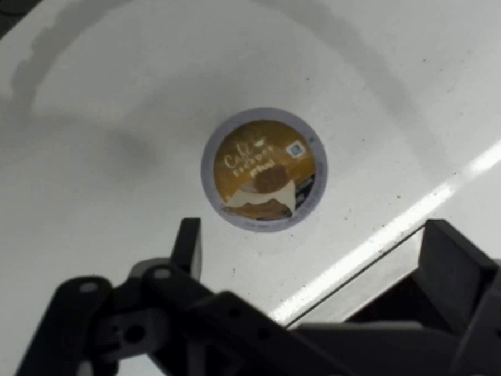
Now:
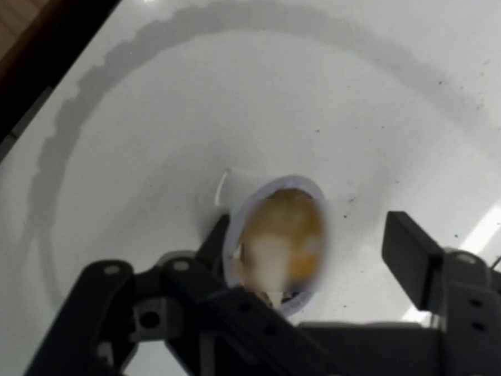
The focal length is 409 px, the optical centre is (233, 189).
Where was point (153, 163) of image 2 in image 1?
[153, 73]
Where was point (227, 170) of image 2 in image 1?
[219, 96]
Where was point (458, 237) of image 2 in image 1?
[400, 199]
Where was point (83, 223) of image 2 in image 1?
[76, 114]
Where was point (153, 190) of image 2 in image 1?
[147, 99]
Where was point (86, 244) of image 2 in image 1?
[76, 135]
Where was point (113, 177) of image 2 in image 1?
[112, 78]
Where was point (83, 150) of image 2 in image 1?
[88, 44]
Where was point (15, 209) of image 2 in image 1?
[12, 87]
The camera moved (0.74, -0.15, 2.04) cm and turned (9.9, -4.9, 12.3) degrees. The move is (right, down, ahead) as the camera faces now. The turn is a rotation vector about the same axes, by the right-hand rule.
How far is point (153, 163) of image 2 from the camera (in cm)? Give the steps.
In image 1: (153, 73)
Lens distortion: small
Without the rotation = (153, 73) rotated by (-9.9, 4.9, -12.3) degrees = (176, 162)
Parallax in x = 176 - 153 = 23 px
Pixels from centre = 176 - 233 = -57 px
Depth = (focal length × move right - pixels from centre × move ahead) / parallax = (409 × 0.74 - (-57) × 2.04) / 23 = (302.66 - (-116.28)) / 23 = 418.94 / 23 = 18.2 cm
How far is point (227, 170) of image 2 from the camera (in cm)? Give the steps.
In image 1: (219, 96)
Lens distortion: small
Without the rotation = (219, 96) rotated by (-9.9, 4.9, -12.3) degrees = (242, 169)
Parallax in x = 242 - 227 = 15 px
Pixels from centre = 242 - 233 = 9 px
Depth = (focal length × move right - pixels from centre × move ahead) / parallax = (409 × 0.74 - 9 × 2.04) / 15 = (302.66 - 18.36) / 15 = 284.3 / 15 = 19.0 cm
